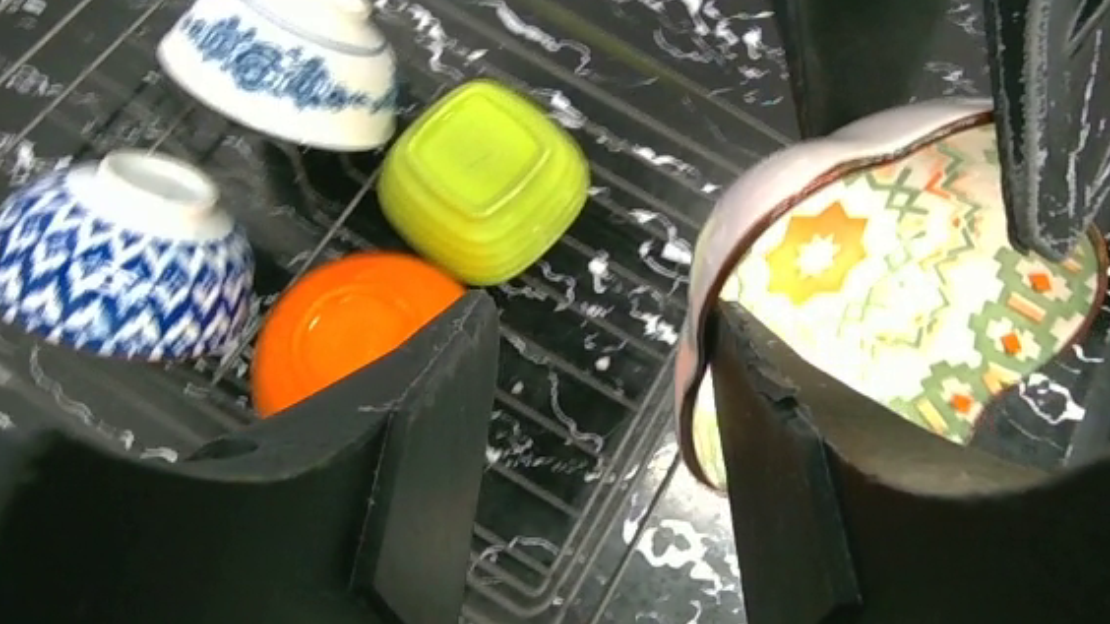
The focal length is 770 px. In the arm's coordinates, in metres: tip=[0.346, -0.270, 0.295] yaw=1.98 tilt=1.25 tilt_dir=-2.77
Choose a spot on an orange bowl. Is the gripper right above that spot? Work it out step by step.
Orange bowl: pixel (351, 310)
Spot straight below the gripper: (553, 445)
Error right in the picture ≈ -0.097 m
Error up in the picture ≈ 0.051 m
Picture right, in the arm's axes = (cos(yaw), sin(yaw)) = (cos(1.98), sin(1.98)) = (-0.398, 0.917)
Picture up, in the arm's axes = (-sin(yaw), cos(yaw)) = (-0.917, -0.398)
Move = error right · picture right + error up · picture up = -0.097 · (-0.398, 0.917) + 0.051 · (-0.917, -0.398) = (-0.008, -0.109) m
Target = tip + move = (0.346, -0.270) + (-0.008, -0.109) = (0.338, -0.379) m
Length of the move = √((-0.008)² + (-0.109)²) = 0.109 m
Lined up (within 0.02 m)? 0.109 ≥ 0.02, so no
